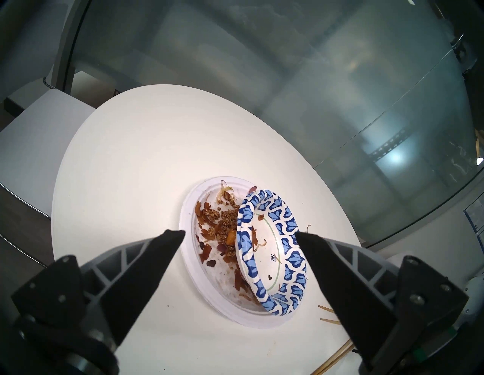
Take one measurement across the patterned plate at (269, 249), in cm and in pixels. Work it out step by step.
Actual span ≈ 16.8 cm
Edges: (254, 190), (285, 314)
Apparent span = √((285 − 254)² + (314 − 190)²) = 128 px
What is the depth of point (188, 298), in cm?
20.6
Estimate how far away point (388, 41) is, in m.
0.584
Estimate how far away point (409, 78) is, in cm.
66.9
